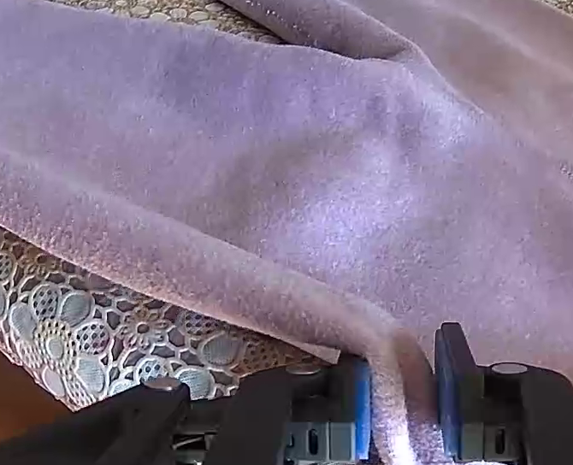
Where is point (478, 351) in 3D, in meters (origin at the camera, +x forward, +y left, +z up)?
(0.165, -0.051, -0.033)

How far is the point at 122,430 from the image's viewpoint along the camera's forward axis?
7.8cm

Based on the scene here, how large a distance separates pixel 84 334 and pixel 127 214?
44 millimetres

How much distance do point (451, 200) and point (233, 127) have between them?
3.28 inches

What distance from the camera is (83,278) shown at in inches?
7.61

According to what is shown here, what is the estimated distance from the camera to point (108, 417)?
0.081m

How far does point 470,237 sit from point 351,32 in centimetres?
12.6

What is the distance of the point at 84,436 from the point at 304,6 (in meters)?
0.264

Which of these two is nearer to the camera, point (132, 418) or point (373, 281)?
point (132, 418)

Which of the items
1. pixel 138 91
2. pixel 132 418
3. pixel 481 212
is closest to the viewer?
pixel 132 418

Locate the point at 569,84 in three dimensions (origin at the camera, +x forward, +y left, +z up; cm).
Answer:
(27.7, -13.4, 7.1)

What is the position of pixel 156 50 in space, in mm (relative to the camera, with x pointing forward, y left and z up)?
(260, 57, 76)

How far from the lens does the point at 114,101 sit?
23.3 centimetres

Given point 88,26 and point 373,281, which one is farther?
point 88,26

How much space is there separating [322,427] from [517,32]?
292 millimetres

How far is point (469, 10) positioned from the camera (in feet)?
1.087

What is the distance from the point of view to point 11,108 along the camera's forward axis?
21.4 cm

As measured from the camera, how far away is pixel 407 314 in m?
0.182

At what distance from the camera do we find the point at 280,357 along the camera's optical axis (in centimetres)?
17.4

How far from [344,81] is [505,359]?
0.125m

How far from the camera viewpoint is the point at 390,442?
0.403 ft

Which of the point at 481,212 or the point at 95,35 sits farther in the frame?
the point at 95,35

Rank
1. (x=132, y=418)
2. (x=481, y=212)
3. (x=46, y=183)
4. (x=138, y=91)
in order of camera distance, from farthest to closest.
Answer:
(x=138, y=91) > (x=481, y=212) > (x=46, y=183) > (x=132, y=418)
